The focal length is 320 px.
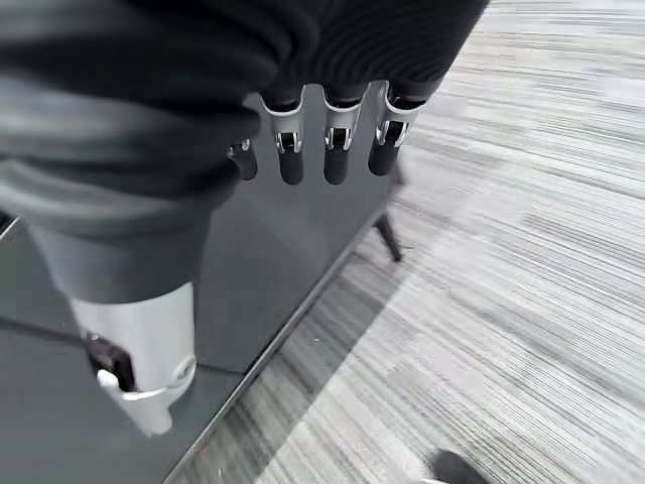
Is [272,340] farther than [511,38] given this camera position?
No

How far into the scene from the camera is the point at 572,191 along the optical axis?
66.6cm

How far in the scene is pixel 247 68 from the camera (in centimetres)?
5.5

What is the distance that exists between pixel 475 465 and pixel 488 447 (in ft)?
0.119

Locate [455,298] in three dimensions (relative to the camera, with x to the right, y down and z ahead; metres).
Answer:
(0.305, 0.088, 0.656)

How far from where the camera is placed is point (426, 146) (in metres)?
0.877

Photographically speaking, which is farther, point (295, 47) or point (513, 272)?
point (513, 272)

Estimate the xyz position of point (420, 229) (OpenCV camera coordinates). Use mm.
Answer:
(274, -65, 767)

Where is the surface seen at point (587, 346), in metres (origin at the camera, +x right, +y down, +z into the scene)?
(0.471, 0.152, 0.534)

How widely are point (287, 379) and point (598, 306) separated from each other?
1.995 feet

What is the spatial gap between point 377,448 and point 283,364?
0.865 feet

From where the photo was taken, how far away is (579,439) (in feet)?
1.586

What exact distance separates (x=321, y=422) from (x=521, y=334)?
41.5cm

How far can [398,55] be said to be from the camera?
0.069 metres

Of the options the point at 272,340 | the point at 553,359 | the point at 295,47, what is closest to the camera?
the point at 295,47

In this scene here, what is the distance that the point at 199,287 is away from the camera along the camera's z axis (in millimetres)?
329

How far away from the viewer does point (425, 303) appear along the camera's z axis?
67.6cm

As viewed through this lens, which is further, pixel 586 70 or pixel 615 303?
pixel 586 70

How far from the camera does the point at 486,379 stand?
1.866 ft

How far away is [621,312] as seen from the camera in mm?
536

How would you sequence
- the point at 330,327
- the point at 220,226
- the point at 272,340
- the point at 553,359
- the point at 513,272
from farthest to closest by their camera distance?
the point at 330,327
the point at 513,272
the point at 553,359
the point at 272,340
the point at 220,226

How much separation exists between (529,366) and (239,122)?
2.195 feet

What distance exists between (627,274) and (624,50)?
61.8 centimetres
